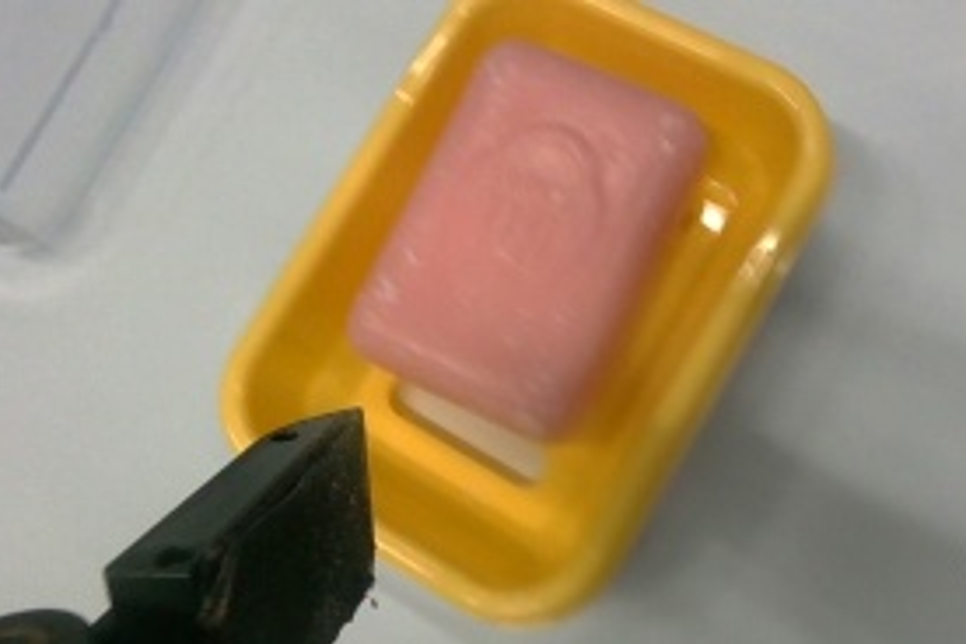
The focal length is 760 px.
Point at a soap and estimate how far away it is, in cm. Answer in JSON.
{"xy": [533, 264], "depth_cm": 15.3}
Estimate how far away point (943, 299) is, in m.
0.18
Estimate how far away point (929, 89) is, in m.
0.19
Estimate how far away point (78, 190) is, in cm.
21.4
